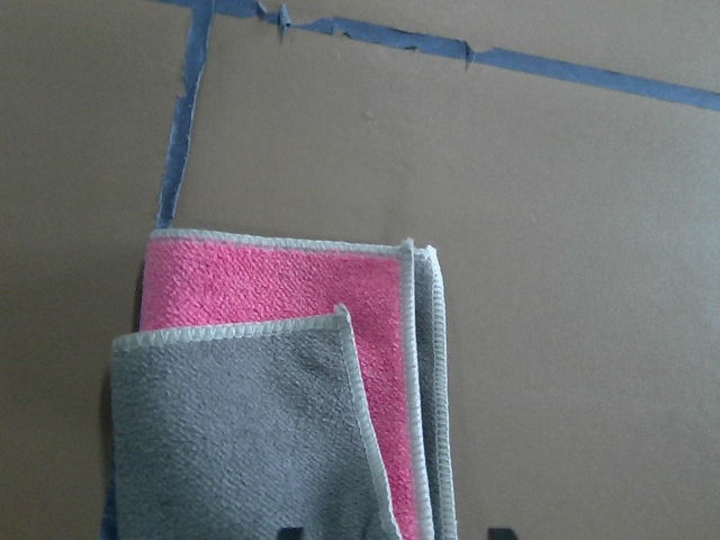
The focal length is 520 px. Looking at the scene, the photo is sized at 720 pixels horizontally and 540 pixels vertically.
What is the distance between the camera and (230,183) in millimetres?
250

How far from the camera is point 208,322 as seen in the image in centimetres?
23.4

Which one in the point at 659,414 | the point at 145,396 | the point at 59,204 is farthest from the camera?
the point at 659,414

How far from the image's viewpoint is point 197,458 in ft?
0.70

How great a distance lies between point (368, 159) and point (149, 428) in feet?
0.52

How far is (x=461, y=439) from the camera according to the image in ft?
0.82

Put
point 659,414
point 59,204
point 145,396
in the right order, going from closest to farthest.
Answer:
point 145,396 → point 59,204 → point 659,414

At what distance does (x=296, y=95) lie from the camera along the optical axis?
25.9cm

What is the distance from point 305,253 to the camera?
0.25 metres

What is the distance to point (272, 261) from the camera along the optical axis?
9.61 inches

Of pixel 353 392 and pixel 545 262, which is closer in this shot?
pixel 353 392

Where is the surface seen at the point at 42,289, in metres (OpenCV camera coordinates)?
(-0.143, 0.007, 0.235)

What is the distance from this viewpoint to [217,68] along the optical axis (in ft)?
0.84

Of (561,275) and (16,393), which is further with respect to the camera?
(561,275)

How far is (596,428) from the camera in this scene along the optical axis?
259 millimetres

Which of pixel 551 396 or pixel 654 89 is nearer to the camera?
pixel 551 396

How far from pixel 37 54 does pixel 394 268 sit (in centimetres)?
19.7

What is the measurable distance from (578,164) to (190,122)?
0.20m

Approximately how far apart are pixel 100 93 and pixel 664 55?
293 mm

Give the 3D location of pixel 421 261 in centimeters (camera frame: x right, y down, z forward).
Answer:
(2.9, -0.6, 25.2)

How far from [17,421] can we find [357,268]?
0.16 m

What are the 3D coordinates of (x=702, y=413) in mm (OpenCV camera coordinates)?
(175, 72, 266)

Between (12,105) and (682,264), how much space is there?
34.0cm
